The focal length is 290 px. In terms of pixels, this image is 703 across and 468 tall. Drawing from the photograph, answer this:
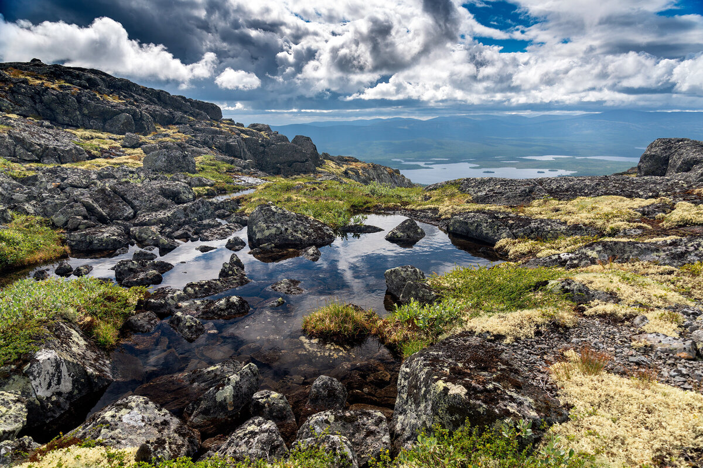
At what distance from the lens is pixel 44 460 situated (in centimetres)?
605

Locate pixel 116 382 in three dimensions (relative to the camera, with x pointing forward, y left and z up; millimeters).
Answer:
(10945, 8756, -5550)

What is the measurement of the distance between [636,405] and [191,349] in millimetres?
15001

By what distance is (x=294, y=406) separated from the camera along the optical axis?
33.2 ft

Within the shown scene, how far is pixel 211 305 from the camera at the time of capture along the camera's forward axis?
1625 centimetres

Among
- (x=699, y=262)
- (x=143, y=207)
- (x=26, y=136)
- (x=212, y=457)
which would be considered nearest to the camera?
(x=212, y=457)

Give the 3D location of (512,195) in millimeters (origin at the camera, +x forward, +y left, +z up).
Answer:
(38062, -20817, 5043)

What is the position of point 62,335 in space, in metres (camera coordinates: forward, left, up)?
(10.99, 10.79, -3.80)

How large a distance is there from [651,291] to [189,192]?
45657 millimetres

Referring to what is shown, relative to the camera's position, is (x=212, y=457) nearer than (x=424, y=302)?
Yes

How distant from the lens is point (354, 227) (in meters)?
33.1

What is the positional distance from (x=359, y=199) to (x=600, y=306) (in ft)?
113

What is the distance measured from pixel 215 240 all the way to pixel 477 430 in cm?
2793

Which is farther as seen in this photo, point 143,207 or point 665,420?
point 143,207

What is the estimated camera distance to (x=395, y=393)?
10766 millimetres

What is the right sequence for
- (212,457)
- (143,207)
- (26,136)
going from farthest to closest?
(26,136)
(143,207)
(212,457)

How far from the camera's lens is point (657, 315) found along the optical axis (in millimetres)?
10594

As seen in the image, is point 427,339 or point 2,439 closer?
point 2,439

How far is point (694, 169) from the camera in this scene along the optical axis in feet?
111

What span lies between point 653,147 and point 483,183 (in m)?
27.5

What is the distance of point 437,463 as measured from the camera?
6047mm

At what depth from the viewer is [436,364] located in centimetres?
902

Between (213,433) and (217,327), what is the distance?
637cm
